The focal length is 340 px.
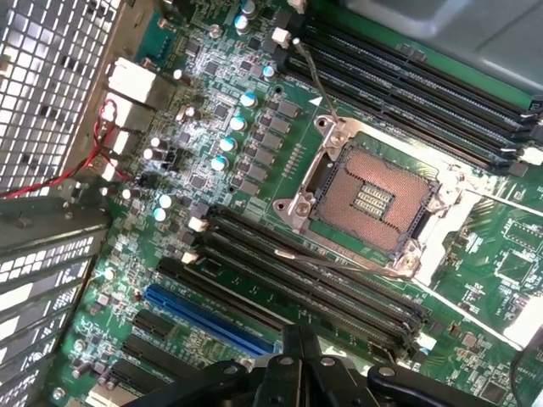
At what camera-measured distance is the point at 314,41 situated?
191 mm

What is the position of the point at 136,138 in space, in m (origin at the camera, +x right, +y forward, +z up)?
(-0.085, 0.210, 0.043)

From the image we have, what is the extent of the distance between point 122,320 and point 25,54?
168 mm

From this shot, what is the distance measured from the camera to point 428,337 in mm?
188

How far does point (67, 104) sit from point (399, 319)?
219 mm

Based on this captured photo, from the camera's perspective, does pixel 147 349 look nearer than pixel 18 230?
No

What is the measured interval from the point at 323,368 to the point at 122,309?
172 mm

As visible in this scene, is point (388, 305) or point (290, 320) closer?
point (290, 320)

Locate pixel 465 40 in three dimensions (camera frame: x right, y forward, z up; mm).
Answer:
(99, 169, 86)

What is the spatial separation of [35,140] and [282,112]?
0.127m

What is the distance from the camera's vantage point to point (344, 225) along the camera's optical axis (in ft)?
0.663

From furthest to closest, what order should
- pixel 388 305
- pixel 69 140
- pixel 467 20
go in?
1. pixel 388 305
2. pixel 69 140
3. pixel 467 20

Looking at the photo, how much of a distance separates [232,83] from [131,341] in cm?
18.0

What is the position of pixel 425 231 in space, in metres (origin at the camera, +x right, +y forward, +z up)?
(0.090, 0.193, -0.014)

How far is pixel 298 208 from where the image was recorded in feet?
0.656

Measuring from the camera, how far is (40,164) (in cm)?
16.8

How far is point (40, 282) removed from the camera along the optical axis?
0.181 meters

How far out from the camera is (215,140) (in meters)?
0.208

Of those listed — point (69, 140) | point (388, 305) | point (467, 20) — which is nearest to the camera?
point (467, 20)

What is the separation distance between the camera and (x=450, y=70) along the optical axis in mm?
186

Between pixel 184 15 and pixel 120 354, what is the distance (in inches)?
8.85

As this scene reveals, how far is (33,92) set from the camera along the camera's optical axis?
0.145 metres

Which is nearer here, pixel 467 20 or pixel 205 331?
pixel 467 20
